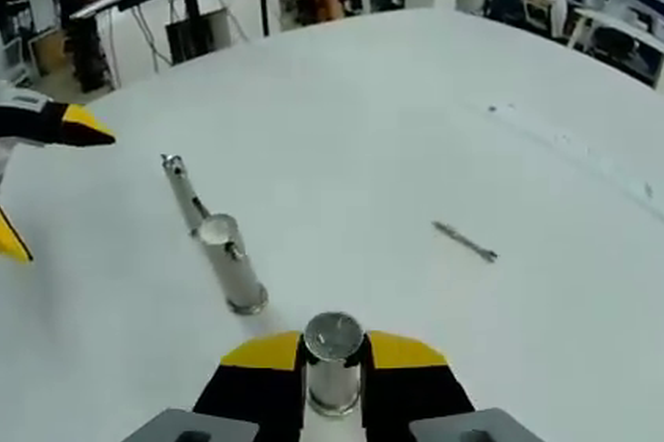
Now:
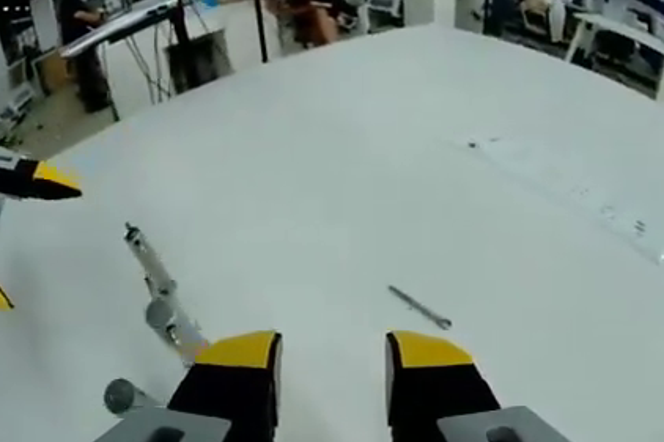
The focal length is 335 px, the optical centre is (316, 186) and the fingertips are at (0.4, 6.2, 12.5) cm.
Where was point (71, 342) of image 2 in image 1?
[86, 293]
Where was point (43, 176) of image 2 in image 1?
[74, 120]
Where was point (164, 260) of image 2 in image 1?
[197, 194]
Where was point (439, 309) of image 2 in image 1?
[481, 242]
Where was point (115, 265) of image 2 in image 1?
[137, 211]
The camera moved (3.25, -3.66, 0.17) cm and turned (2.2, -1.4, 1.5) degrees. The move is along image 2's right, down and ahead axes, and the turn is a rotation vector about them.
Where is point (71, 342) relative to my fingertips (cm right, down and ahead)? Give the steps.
Same point in image 1: (86, 293)
Lens distortion: too large to triangulate
Depth ≈ 19.3 cm
Right of the camera ≈ -19.8 cm
Down from the camera ≈ 12.6 cm
Offset = (right, down, depth) − fingertips = (-19.8, 12.6, 19.3) − (0.4, 6.2, 12.5) = (-20.2, 6.4, 6.8) cm
If I closed now, would that point be between the fingertips? no
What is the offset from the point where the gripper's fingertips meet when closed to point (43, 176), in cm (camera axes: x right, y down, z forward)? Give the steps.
Same point in image 1: (74, 120)
Lens distortion: too large to triangulate
Depth ≈ 19.8 cm
Right of the camera ≈ -21.6 cm
Down from the camera ≈ -0.7 cm
Offset = (right, down, depth) − fingertips = (-21.6, -0.7, 19.8) − (0.4, 6.2, 12.5) = (-22.0, -6.9, 7.3) cm
If I closed now, would that point be between the fingertips? no
